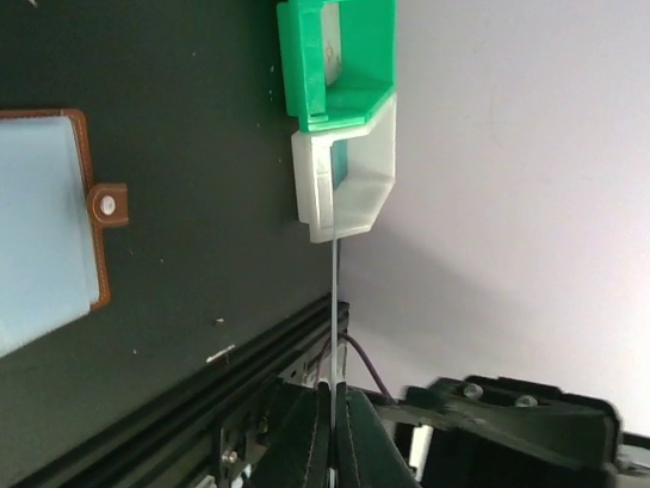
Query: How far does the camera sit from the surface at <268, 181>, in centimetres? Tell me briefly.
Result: 44.9 cm from the camera.
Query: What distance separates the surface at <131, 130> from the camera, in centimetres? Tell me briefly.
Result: Roughly 27.3 cm from the viewpoint.
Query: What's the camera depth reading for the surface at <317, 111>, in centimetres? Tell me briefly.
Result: I'd say 44.2 cm.
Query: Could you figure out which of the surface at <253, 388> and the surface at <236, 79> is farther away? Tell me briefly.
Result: It would be the surface at <253, 388>.
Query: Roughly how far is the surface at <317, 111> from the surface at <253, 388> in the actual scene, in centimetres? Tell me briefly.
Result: Approximately 27.0 cm.
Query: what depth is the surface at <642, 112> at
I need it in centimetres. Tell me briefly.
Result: 61.8 cm, roughly.
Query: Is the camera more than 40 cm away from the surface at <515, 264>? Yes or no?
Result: Yes.
